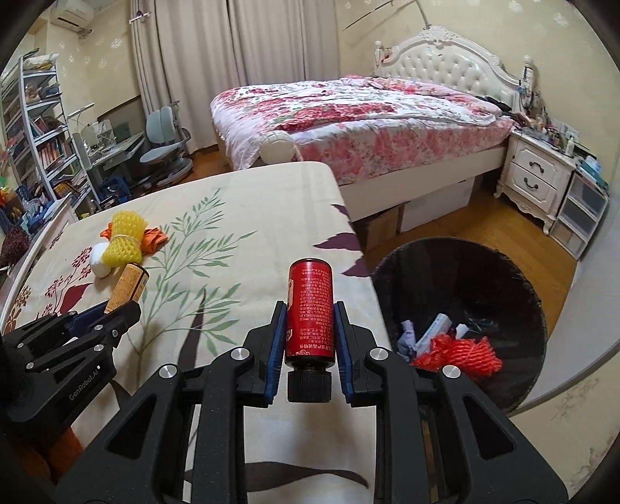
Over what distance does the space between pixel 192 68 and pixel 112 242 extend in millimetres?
2789

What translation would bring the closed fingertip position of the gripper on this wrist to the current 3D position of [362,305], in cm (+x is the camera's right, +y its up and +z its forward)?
(4.1, -0.9, 6.3)

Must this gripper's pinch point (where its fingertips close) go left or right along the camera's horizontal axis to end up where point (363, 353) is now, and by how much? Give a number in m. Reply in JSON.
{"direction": "right", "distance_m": 0.018}

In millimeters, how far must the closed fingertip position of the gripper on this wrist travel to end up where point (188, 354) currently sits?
114

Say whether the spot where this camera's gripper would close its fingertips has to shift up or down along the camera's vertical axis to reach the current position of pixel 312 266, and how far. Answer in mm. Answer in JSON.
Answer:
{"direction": "up", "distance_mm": 29}

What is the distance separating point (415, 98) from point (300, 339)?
145.7cm

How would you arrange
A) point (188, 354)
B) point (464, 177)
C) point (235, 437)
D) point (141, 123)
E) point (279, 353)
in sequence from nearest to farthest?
point (235, 437)
point (279, 353)
point (188, 354)
point (464, 177)
point (141, 123)

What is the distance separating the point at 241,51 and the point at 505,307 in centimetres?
309.0

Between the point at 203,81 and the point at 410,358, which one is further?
the point at 203,81

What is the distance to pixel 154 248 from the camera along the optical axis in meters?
0.256

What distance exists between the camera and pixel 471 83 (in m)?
1.324

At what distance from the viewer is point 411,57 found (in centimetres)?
172.0

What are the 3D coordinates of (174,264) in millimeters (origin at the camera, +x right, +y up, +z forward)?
(-153, -16, 237)

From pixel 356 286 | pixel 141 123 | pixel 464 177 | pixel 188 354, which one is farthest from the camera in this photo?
pixel 141 123

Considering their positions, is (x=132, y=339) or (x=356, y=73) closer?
(x=132, y=339)

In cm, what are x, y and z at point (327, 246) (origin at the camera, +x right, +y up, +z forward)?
(1.6, 0.4, 24.2)

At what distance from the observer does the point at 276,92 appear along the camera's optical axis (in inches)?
64.06

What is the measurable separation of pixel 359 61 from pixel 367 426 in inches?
141.13

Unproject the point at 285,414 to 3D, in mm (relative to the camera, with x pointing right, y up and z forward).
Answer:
(-17, -108, 130)

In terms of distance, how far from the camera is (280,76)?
2.345 m

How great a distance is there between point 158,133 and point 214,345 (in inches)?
103.06

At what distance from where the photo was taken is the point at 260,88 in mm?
1677

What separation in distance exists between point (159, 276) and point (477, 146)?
1436mm

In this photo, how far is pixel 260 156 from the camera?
0.640 meters

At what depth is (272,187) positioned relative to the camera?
1.123 ft

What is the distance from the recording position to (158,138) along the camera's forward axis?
1.926 meters

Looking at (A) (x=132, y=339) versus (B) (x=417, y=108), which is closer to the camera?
(A) (x=132, y=339)
